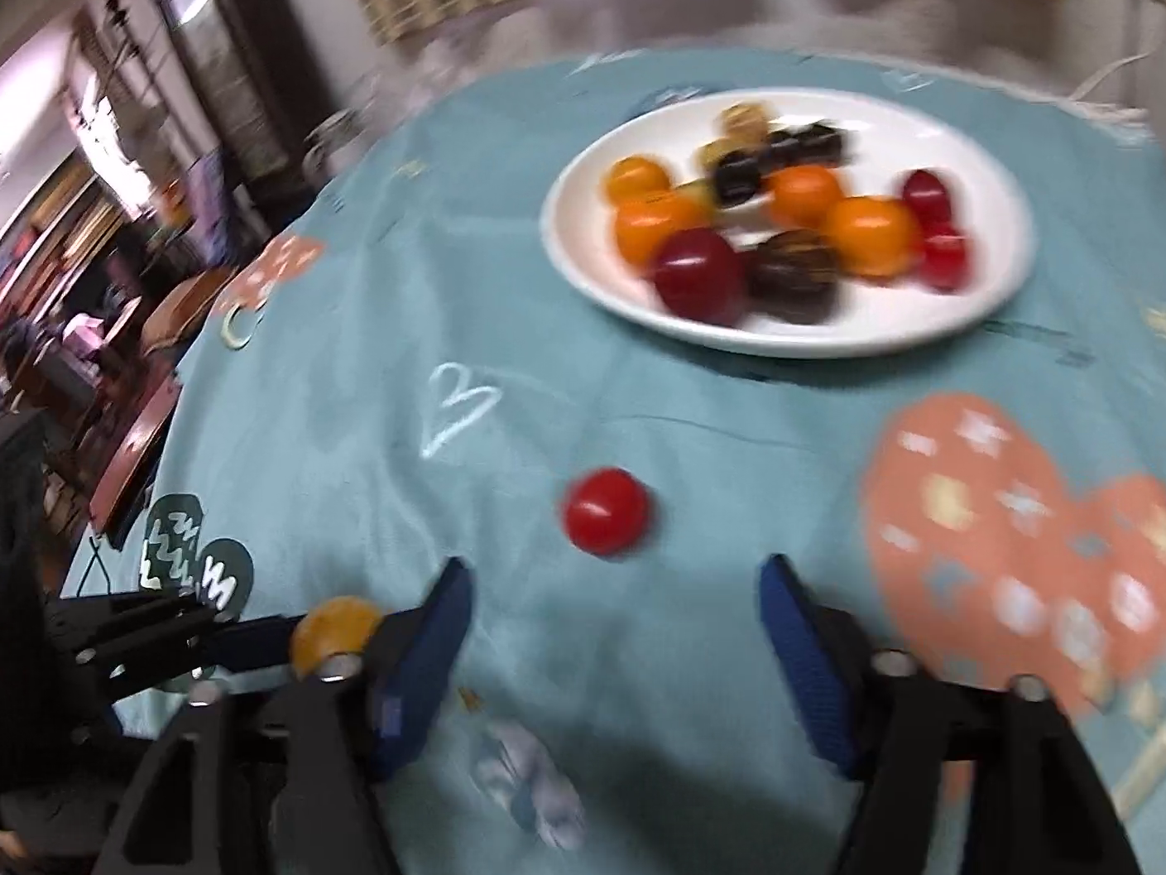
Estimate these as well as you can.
from the camera's view, the big salmon heart is, relative to the red cherry tomato @ column 606, row 510, on the right.
With respect to the red cherry tomato @ column 606, row 510, the white oval plate @ column 987, row 236 is positioned to the right in the frame.
The vertical direction in the picture that takes the white oval plate @ column 987, row 236 to the big salmon heart is down.
In image terms, the vertical direction the white oval plate @ column 987, row 236 must move to reach the red cherry tomato @ column 606, row 510 is down.
